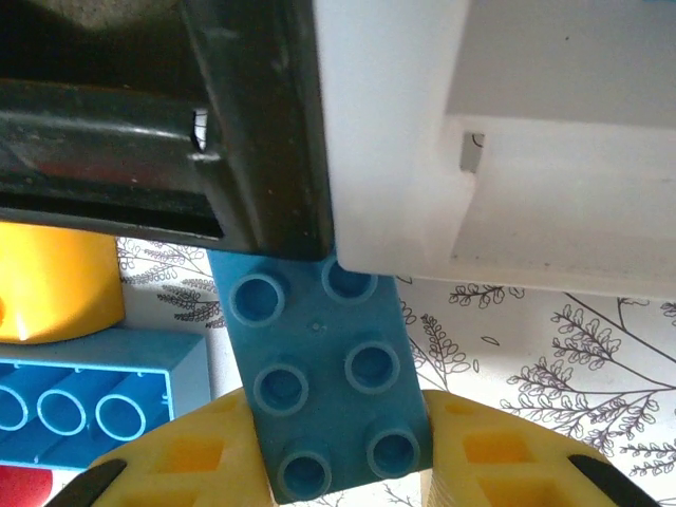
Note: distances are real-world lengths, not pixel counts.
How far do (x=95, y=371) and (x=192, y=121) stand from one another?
0.090m

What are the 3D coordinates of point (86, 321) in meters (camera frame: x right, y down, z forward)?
(-0.067, 0.018, 0.108)

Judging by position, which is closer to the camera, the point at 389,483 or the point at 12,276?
the point at 12,276

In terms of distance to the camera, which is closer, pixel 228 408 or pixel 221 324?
pixel 228 408

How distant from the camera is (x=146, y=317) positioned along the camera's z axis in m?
0.118

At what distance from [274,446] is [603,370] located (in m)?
0.085

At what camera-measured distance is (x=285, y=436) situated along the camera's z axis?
7.5 cm

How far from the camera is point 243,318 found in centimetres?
7.2

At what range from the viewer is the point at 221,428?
73mm

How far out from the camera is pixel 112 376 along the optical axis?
0.109 m

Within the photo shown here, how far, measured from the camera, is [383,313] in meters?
0.075

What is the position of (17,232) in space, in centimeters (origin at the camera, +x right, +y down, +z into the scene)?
(-7.6, -0.5, 9.6)

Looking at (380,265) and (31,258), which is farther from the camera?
(31,258)

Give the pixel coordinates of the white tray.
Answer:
(507, 137)

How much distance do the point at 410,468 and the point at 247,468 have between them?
0.030 m

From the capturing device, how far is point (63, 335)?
0.345 feet

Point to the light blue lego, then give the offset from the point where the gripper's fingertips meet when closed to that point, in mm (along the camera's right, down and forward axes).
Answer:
(333, 386), offset (-3, -11, -18)

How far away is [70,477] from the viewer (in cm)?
13.6

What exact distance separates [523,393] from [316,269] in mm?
72
